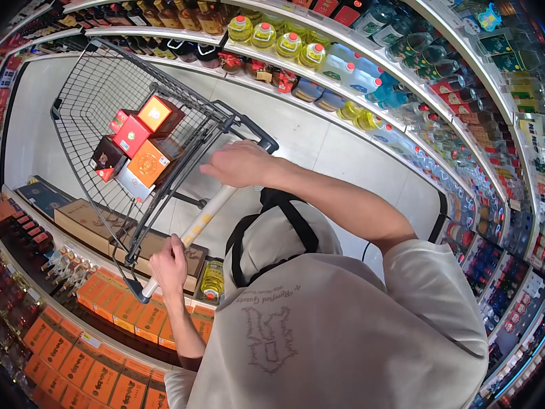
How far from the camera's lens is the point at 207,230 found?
148.1 cm

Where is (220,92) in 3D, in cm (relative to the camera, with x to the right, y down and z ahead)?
(-33.0, -70.5, 115.3)

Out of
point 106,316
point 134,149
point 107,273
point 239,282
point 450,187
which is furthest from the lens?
point 450,187

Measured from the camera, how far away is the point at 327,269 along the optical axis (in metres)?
0.299

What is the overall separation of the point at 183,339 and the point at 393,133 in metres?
1.316

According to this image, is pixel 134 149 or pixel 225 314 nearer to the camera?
pixel 225 314

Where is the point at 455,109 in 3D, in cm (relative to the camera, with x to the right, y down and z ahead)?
(72.7, -37.8, 52.6)

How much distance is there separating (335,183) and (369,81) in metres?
0.674

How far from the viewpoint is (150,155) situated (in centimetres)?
55.7

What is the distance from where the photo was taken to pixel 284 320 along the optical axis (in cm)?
25.9

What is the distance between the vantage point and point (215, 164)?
0.338 meters

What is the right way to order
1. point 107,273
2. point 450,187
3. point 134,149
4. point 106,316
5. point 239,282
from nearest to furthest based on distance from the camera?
point 239,282, point 134,149, point 106,316, point 107,273, point 450,187

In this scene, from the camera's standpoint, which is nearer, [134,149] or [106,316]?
[134,149]

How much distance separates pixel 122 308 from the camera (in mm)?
714

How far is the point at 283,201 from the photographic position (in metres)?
0.583

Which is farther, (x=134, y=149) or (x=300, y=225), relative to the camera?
(x=134, y=149)

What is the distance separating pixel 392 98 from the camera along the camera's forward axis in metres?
0.739

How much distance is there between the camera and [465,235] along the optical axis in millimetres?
1208

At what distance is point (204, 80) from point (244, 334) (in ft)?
4.439

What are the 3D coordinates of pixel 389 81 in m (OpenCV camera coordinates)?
(0.530, -0.558, 0.719)

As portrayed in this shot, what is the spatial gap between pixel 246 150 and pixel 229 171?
0.143ft

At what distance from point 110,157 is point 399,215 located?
791 millimetres

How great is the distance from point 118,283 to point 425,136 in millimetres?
1822
